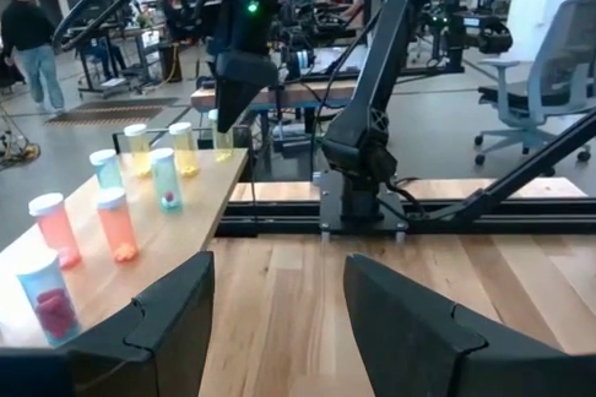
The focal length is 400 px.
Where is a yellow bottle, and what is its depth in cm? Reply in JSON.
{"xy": [180, 130], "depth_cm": 48.1}
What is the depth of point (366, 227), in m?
0.58
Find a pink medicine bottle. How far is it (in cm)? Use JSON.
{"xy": [113, 200], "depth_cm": 31.2}
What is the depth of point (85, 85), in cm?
572.0
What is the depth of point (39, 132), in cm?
444.0
